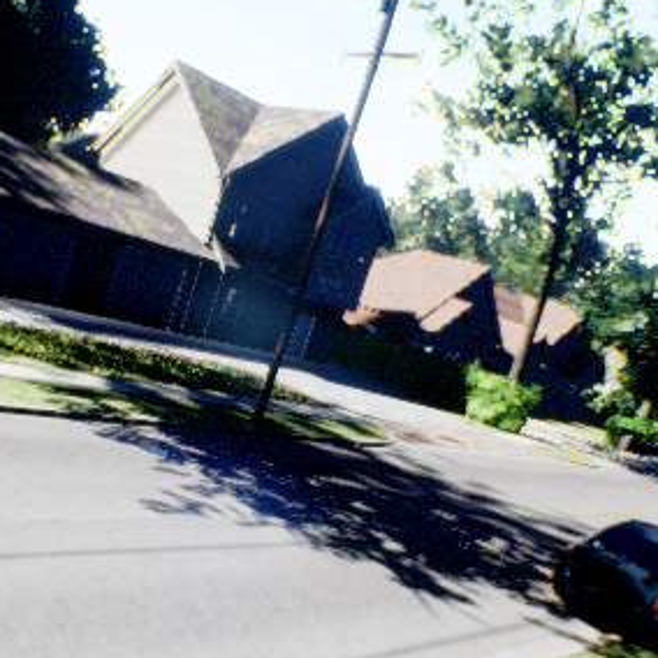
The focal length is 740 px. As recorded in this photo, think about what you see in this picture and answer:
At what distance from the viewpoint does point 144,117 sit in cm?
3632

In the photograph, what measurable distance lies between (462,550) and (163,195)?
2502 cm

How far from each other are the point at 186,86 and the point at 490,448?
20.2 m

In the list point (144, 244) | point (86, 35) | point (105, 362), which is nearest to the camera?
point (105, 362)

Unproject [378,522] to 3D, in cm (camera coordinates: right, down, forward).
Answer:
(89, 368, 1386)

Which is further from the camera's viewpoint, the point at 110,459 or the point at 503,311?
the point at 503,311

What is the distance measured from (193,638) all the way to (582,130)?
3069cm

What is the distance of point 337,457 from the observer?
18237 mm

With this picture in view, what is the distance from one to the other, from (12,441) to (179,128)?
25.5 metres

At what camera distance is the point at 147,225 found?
2965 cm

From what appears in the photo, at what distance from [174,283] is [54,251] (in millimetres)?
5741

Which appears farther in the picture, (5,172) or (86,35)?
(86,35)

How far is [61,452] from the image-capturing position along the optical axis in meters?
11.6

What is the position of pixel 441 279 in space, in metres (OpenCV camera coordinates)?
(6.56, -2.79, 47.22)

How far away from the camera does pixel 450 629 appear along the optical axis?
10006 mm

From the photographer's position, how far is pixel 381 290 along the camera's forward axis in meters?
47.2

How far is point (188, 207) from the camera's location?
108ft

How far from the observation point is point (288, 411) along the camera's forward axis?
71.3 feet

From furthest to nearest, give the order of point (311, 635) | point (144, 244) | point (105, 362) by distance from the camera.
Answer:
point (144, 244)
point (105, 362)
point (311, 635)

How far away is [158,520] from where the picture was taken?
10.2 m

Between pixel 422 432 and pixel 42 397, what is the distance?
15.5 meters

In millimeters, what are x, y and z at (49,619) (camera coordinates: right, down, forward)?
(-2725, 2833, 6669)

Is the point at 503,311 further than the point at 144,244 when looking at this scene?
Yes
